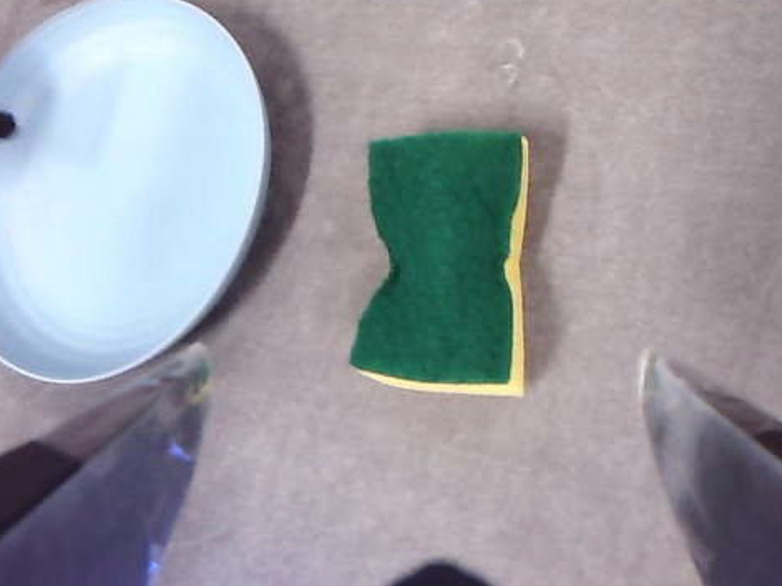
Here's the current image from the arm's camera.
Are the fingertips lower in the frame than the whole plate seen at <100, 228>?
yes

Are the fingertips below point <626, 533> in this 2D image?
no

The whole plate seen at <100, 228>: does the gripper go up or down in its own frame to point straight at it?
down

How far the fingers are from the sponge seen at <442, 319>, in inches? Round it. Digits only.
6

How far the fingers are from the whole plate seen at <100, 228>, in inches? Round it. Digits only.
12

